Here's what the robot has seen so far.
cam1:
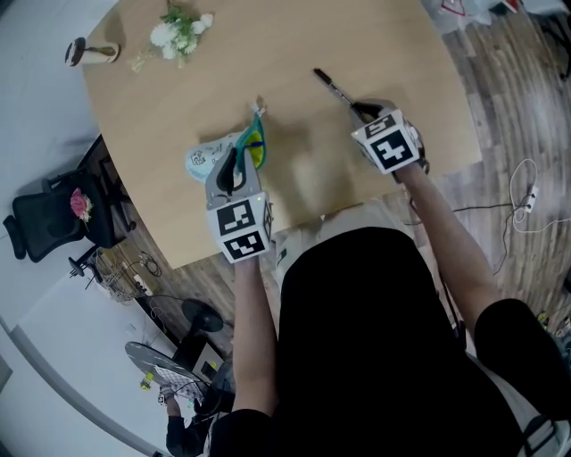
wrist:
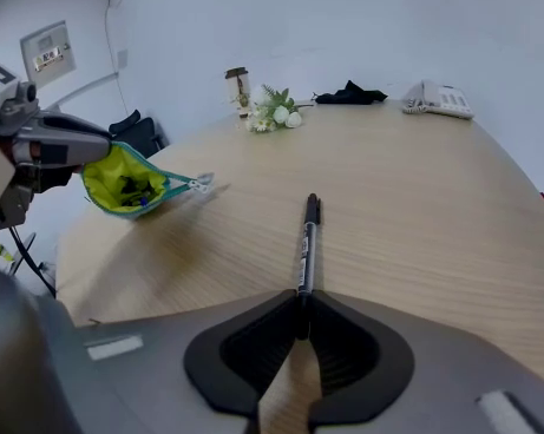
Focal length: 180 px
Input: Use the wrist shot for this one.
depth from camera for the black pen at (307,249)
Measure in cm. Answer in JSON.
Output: {"value_cm": 13.4}
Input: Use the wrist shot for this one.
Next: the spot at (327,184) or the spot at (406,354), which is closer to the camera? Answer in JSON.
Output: {"value": "spot at (406,354)"}
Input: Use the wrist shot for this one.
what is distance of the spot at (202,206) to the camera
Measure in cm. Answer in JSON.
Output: {"value_cm": 25.3}
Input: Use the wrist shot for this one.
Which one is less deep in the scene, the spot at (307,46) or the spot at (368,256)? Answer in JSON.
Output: {"value": "spot at (368,256)"}
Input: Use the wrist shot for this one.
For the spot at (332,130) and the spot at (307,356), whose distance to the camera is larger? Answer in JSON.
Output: {"value": "spot at (332,130)"}
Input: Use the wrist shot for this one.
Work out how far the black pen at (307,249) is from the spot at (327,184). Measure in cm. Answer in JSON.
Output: {"value_cm": 11.4}
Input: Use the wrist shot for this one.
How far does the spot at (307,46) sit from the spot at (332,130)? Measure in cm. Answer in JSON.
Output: {"value_cm": 53.7}
